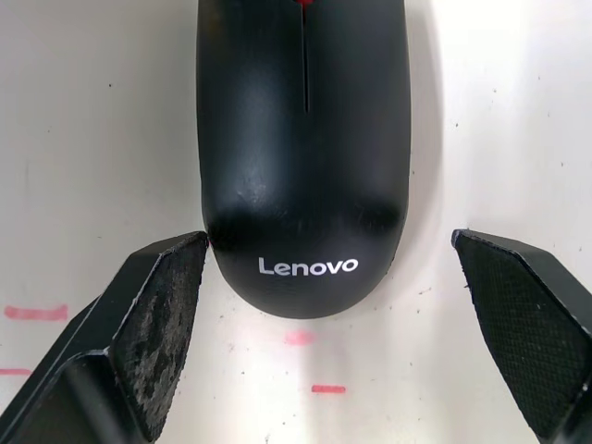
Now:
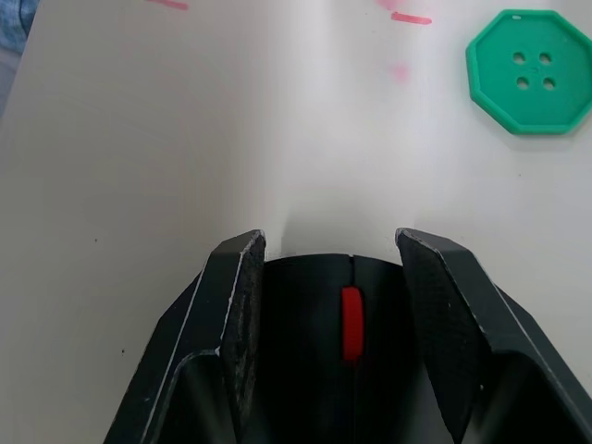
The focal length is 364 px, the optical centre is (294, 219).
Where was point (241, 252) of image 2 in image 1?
on the gripper
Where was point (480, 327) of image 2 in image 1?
on the gripper
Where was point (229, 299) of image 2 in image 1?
on the gripper
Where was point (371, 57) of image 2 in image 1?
out of view
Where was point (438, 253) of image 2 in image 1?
on the gripper
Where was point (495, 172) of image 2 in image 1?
out of view
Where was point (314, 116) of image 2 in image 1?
out of view
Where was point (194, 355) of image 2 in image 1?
on the gripper
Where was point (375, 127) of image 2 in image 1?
out of view
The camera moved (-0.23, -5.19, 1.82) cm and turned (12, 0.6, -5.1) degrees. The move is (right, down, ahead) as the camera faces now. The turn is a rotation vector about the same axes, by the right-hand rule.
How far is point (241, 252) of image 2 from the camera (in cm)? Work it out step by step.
In image 1: it moves with the camera, so can't triangulate
Depth by eye ≈ 7.5 cm
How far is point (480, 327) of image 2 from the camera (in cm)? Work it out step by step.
In image 1: it moves with the camera, so can't triangulate
Depth by eye ≈ 5.8 cm
